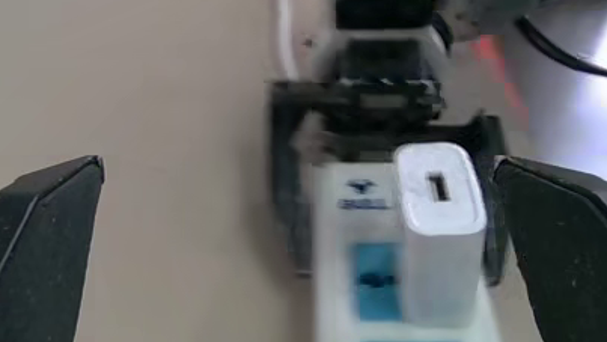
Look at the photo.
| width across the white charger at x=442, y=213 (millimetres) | 24 |
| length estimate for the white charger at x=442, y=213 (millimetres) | 61 |
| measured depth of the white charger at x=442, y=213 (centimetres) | 18.1 |
